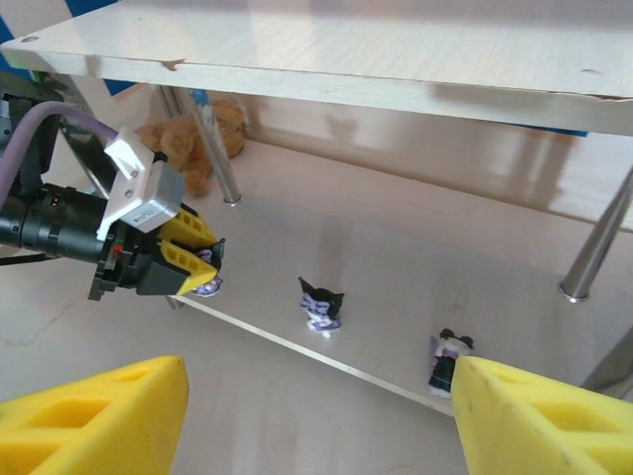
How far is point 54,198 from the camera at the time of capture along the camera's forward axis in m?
0.303

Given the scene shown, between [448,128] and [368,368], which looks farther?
[448,128]

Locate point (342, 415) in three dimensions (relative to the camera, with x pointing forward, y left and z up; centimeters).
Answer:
(41.2, -3.0, -18.9)

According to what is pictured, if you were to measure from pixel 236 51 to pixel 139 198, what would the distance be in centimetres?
12.0

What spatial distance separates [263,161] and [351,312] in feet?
1.478

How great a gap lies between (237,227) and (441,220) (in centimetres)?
31.5

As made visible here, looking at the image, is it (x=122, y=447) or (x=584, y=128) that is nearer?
(x=122, y=447)

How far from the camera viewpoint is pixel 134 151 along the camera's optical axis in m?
0.280

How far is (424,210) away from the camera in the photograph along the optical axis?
0.631 metres

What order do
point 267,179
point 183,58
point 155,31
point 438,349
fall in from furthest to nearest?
1. point 267,179
2. point 438,349
3. point 155,31
4. point 183,58

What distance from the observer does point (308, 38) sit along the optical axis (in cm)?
23.4

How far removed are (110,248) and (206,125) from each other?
250 mm

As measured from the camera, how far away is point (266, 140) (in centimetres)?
84.3

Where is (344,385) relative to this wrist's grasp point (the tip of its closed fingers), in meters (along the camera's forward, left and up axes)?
(0.341, -0.032, -0.132)

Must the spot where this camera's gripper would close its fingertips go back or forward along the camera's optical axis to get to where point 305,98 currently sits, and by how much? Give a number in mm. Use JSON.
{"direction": "forward", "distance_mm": 112}

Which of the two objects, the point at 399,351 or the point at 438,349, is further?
the point at 399,351

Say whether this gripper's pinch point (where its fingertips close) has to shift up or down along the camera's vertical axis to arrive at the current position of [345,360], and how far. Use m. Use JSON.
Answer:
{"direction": "down", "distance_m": 0.089}

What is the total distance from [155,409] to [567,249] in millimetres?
604

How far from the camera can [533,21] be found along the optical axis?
0.214 m

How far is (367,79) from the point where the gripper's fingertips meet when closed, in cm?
14.4

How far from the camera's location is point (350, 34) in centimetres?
23.2

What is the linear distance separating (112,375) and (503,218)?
0.620m

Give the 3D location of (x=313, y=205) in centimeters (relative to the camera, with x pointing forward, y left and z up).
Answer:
(66.8, 0.3, 5.5)

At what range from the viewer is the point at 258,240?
20.68 inches

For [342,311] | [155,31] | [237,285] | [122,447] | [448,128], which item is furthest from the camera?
[448,128]

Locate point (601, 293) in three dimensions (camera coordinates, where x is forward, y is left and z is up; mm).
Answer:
(405, -303, -59)

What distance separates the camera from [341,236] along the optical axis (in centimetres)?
51.6
